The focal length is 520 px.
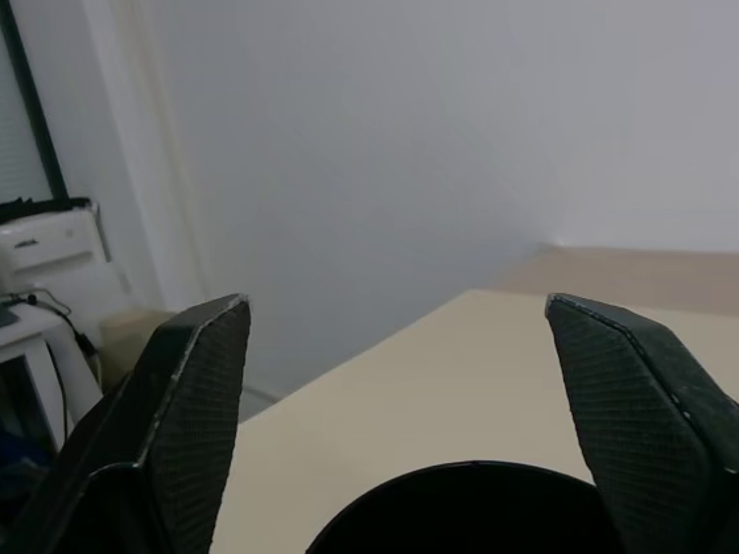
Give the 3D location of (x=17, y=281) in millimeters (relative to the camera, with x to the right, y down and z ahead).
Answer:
(-831, 11, 1192)

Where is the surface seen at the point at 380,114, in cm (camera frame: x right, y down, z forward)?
(1.7, -25.7, 81.5)

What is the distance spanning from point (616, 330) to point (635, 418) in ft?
0.042

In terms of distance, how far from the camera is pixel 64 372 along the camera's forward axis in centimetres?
101.2

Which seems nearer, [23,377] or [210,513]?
[210,513]

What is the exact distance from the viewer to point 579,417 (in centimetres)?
9.3

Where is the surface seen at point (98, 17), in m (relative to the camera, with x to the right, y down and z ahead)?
(-0.576, -0.552, 1.063)

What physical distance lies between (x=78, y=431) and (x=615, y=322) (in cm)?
7.6

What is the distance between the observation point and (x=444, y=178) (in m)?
0.796

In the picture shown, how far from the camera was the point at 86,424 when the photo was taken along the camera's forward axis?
6.2 centimetres

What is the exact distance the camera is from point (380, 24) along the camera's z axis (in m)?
0.771

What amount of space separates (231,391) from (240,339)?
0.43 inches

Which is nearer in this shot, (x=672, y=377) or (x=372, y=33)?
(x=672, y=377)

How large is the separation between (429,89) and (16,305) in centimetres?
90.2

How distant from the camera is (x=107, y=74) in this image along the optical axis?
1.087 m

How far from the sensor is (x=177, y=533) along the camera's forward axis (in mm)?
64

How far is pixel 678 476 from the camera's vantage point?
0.214 ft

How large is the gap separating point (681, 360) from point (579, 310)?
20 millimetres

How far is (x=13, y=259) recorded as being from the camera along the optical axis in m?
1.184

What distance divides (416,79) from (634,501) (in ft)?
2.514
